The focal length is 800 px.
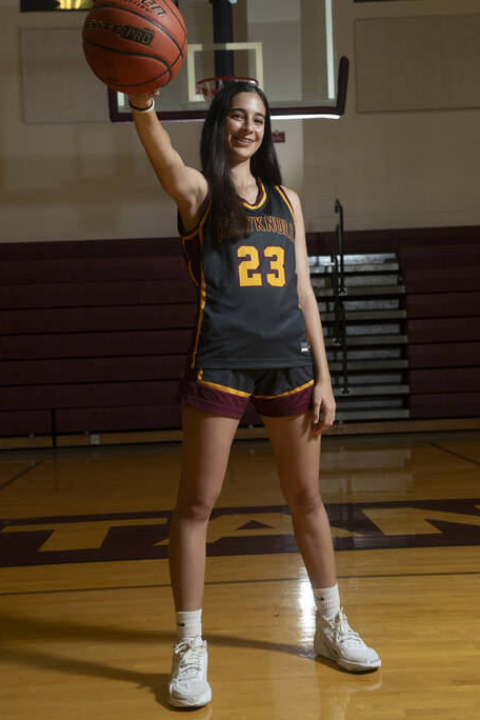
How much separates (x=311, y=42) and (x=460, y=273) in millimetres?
2275

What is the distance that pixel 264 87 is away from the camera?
625cm

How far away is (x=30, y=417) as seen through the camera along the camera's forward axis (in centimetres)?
657

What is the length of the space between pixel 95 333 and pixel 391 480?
10.9 feet

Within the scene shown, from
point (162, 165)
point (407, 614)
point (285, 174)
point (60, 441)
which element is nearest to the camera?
point (162, 165)

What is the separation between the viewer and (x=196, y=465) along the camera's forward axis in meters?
1.77

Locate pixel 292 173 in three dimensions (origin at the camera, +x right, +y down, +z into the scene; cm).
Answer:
(51, -182, 776)

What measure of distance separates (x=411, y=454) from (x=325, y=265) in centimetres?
244

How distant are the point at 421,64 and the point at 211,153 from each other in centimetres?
664

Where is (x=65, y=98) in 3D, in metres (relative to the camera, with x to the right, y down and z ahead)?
(-1.68, -2.52, 7.63)

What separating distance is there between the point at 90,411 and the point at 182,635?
4.92 m

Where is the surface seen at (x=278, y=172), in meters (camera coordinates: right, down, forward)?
(0.09, -0.45, 1.92)

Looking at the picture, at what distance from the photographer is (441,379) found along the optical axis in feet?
22.1

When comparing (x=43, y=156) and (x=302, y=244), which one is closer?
(x=302, y=244)

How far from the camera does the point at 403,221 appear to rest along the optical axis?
25.4ft

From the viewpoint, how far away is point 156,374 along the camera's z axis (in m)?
6.67

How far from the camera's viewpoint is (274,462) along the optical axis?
5.01m

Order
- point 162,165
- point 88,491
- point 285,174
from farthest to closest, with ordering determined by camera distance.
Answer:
1. point 285,174
2. point 88,491
3. point 162,165

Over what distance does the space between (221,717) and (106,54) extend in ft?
4.55

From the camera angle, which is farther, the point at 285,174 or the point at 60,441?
the point at 285,174

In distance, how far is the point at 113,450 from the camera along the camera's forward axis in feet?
20.5

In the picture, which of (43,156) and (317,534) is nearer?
(317,534)

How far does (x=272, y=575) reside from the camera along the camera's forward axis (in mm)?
2625
